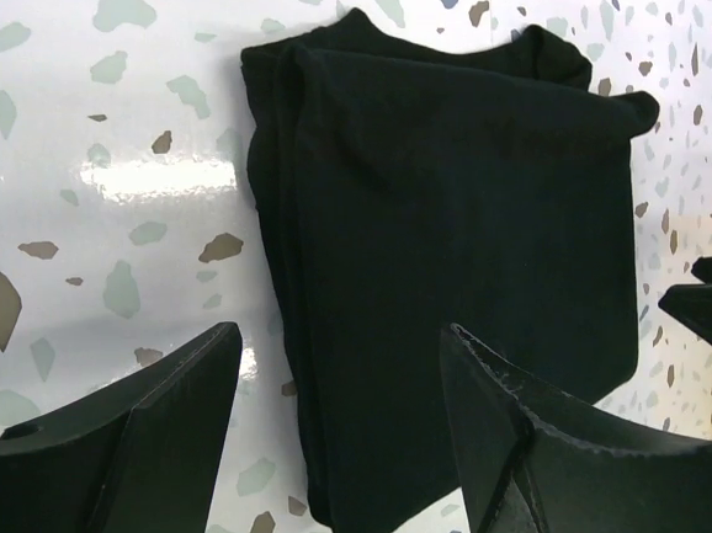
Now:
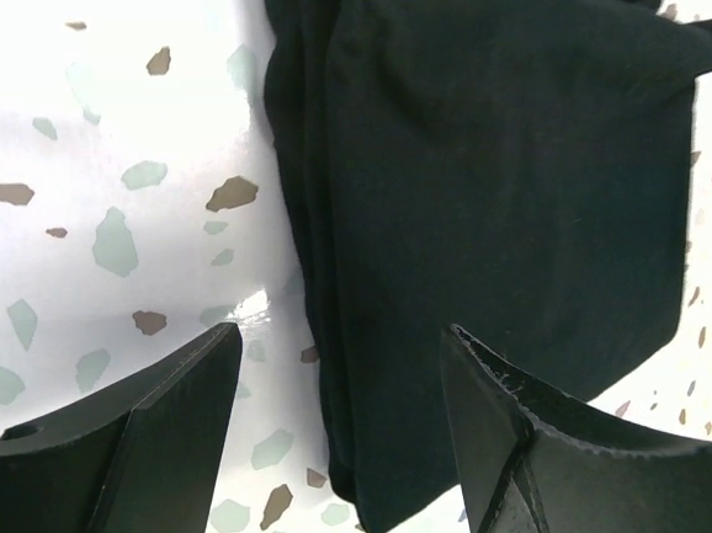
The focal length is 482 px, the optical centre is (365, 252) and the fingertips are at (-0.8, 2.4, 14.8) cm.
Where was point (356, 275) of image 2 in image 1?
[326, 314]
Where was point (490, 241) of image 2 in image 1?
[446, 285]
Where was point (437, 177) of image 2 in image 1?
[394, 231]
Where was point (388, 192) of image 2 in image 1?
[351, 244]
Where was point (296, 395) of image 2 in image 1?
[277, 426]
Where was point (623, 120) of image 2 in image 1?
[563, 177]
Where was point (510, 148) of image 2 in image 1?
[458, 205]
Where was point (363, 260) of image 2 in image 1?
[331, 301]
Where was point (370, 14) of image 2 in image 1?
[328, 103]
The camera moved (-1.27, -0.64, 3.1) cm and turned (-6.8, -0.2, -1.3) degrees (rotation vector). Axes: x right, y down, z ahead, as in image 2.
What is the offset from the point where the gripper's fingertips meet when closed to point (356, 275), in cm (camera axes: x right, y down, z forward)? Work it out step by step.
Same point in image 1: (326, 314)
Lens distortion: small
Corrected for the turn = (326, 314) rotated by (6.8, 0.2, 1.3) degrees = (327, 256)
Disparity in x = 327 - 356 = -29 px
Pixels from centre = 327 - 365 = -38 px
Depth = (focal length · move right - pixels from centre · move ahead) / disparity = (482 · (-1.27) - (-38) · 3.1) / (-29) = (-612.14 - (-117.8)) / (-29) = -494.34 / (-29) = 17.0 cm
Right of the camera = (x - centre x) · depth / focal length = (356 - 365) · 17.0 / 482 = -0.3 cm
Down from the camera = (y - centre y) · depth / focal length = (275 - 252) · 17.0 / 482 = 0.8 cm
Offset = (right, down, depth) - fingertips = (-0.3, 0.8, 17.0) - (-0.8, 2.4, 14.8) = (0.5, -1.6, 2.2) cm
Between the fingers? no
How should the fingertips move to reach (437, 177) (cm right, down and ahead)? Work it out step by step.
Same point in image 1: (394, 231)
Lens distortion: small
Corrected for the turn = (394, 231) rotated by (6.8, 0.2, 1.3) degrees = (397, 174)
Disparity in x = 397 - 437 = -40 px
Pixels from centre = 397 - 365 = 32 px
Depth = (focal length · move right - pixels from centre · move ahead) / disparity = (482 · (-1.27) - 32 · 3.1) / (-40) = (-612.14 - 99.2) / (-40) = -711.34 / (-40) = 17.8 cm
Right of the camera = (x - centre x) · depth / focal length = (437 - 365) · 17.8 / 482 = 2.7 cm
Down from the camera = (y - centre y) · depth / focal length = (177 - 252) · 17.8 / 482 = -2.8 cm
Offset = (right, down, depth) - fingertips = (2.7, -2.8, 17.8) - (-0.8, 2.4, 14.8) = (3.5, -5.2, 3.0) cm
Between the fingers? no
